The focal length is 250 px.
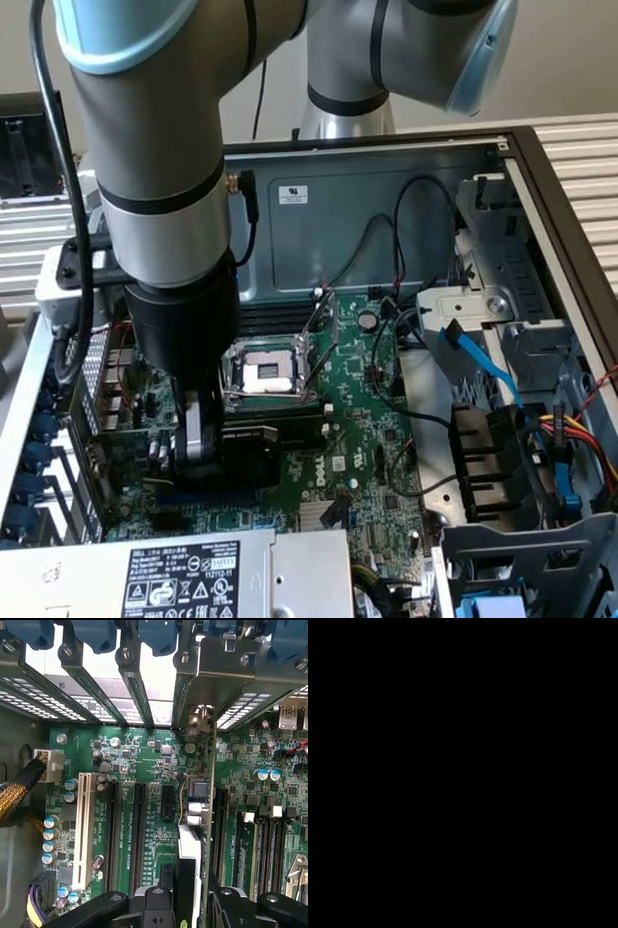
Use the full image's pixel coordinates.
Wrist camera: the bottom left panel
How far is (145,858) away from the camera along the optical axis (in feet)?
0.650

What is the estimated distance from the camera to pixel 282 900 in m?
0.090

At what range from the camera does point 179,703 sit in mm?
127

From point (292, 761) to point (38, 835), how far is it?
20.8 centimetres

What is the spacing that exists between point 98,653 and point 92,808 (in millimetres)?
130

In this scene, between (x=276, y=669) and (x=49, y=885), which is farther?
(x=49, y=885)

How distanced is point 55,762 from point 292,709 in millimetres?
175

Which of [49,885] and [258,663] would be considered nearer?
[258,663]

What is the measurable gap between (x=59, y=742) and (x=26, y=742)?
0.94 inches

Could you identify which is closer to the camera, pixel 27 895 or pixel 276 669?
pixel 276 669

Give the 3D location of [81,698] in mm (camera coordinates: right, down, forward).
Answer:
(-39, -40, 137)

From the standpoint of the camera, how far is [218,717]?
143 millimetres

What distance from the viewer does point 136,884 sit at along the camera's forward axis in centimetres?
19.8

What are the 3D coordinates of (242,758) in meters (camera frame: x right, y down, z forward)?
(0.069, -0.012, 0.195)

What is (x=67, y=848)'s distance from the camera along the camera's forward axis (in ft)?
0.656

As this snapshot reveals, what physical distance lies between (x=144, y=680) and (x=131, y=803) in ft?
0.380

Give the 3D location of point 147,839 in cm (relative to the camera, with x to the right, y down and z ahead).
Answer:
(-0.5, 5.2, 19.8)

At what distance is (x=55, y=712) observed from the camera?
0.167 m

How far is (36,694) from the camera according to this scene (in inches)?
5.08

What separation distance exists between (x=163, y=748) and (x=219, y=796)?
5.7cm

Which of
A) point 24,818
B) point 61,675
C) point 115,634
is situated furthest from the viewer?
point 24,818

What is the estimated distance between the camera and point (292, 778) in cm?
19.2

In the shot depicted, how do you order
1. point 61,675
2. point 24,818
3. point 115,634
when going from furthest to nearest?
point 24,818, point 61,675, point 115,634
